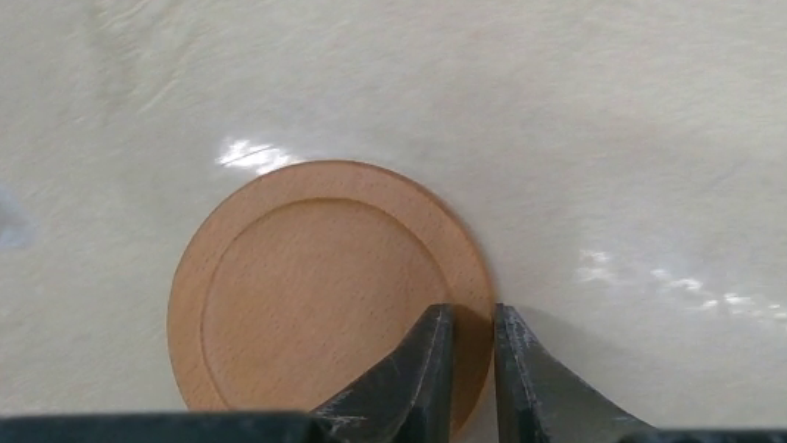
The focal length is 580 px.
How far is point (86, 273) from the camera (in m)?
0.165
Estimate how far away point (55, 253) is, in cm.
16.5
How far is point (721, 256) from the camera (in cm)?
15.4
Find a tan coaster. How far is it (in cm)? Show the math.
Position in the image: (306, 277)
Edge pixels: (175, 276), (493, 305)
Size in the image = sqrt((493 - 175)^2 + (305 - 276)^2) = 319 px
Physical size: about 8.8 cm
Distance = focal length * physical size / size in the image = 580 * 8.8 / 319 = 16.0 cm
